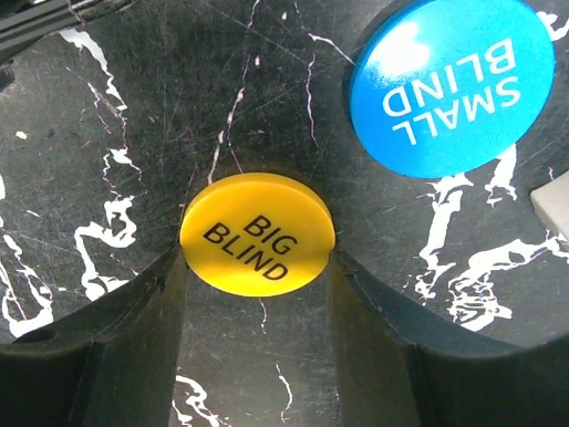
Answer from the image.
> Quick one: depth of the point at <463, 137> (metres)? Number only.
0.12
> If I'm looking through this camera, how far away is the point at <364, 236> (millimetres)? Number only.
148
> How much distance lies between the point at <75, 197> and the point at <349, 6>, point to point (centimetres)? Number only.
10
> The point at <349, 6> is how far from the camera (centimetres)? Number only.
10
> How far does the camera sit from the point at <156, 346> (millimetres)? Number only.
95
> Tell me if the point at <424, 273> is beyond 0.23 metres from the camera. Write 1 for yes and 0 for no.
0
